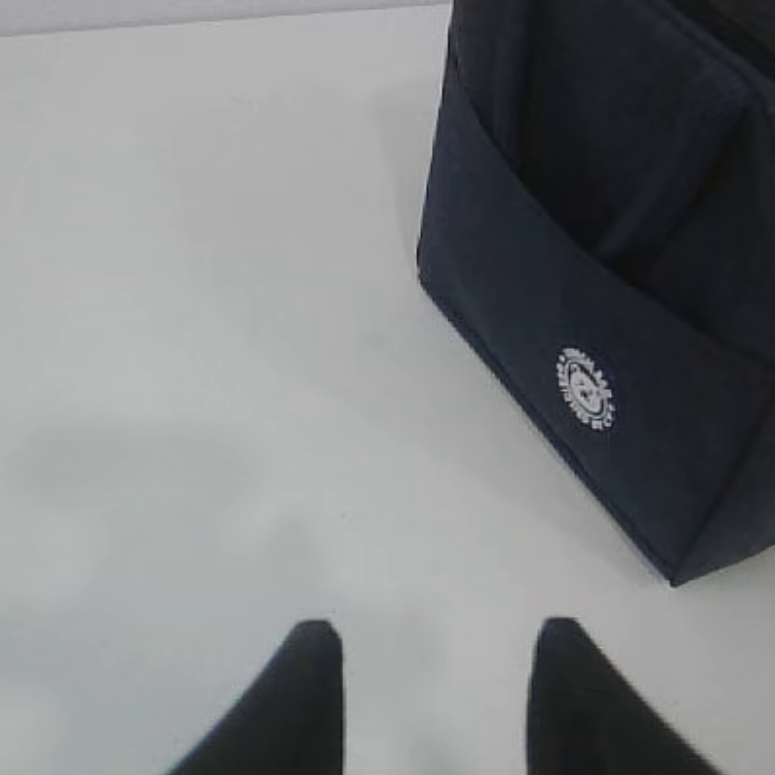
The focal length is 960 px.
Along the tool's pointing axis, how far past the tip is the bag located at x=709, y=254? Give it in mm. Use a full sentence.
In the pointing direction, the distance still to close between the jaws and the bag located at x=709, y=254 is 197 millimetres.
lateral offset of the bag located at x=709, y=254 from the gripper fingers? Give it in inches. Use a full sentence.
Measured sideways from the fingers, the position of the bag located at x=709, y=254 is 3.4 inches to the right.
